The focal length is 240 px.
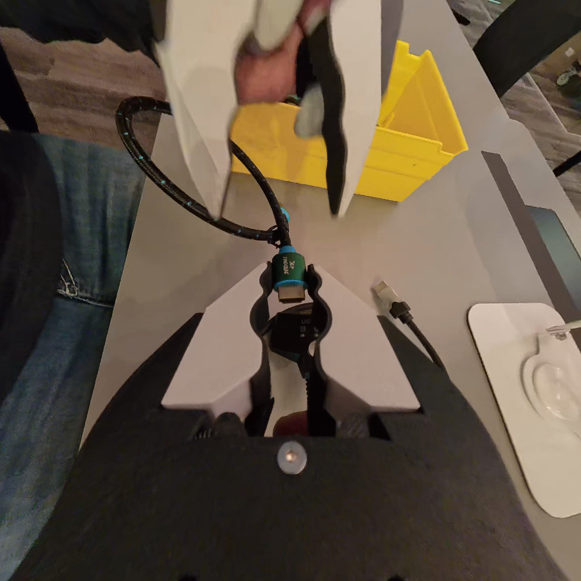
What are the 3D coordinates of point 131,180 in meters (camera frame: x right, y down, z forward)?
(-0.201, -0.140, 0.309)

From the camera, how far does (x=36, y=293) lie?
0.699 ft

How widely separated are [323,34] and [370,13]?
22mm

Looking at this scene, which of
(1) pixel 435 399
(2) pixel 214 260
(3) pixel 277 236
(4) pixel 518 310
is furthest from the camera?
(4) pixel 518 310

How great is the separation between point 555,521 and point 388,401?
36.4 cm

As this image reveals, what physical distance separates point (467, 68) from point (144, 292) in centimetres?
93.1

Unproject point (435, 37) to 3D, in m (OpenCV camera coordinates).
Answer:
(0.399, -0.696, 0.671)

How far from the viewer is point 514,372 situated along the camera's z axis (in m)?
0.300

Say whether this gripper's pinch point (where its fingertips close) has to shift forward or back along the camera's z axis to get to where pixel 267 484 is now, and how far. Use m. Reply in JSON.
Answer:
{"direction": "back", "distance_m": 0.107}

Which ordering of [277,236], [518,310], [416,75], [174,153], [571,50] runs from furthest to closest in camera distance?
[571,50] → [416,75] → [518,310] → [174,153] → [277,236]

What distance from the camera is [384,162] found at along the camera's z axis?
29.9 centimetres

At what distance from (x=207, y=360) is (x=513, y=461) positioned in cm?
36.0

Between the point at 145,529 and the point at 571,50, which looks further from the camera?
the point at 571,50

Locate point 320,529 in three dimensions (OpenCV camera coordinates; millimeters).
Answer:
(5, 40, 41)

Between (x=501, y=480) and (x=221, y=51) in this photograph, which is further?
(x=221, y=51)

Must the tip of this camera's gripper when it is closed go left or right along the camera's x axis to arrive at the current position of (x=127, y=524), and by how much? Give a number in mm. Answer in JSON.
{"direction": "left", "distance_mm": 28}

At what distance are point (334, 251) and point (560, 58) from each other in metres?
4.509

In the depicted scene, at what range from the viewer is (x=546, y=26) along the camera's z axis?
733 mm

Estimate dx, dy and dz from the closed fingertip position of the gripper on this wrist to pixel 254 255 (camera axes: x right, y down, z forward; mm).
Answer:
(-42, -26, 132)

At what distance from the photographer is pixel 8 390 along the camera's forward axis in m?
0.198

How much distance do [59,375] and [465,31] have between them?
4.356m

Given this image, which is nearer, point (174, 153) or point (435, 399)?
point (435, 399)

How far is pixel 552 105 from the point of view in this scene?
243.7 centimetres

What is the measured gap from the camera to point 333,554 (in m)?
0.038

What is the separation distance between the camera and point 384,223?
0.352 m

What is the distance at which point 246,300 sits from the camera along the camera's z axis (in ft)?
0.332

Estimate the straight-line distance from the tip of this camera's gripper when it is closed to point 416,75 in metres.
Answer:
0.431
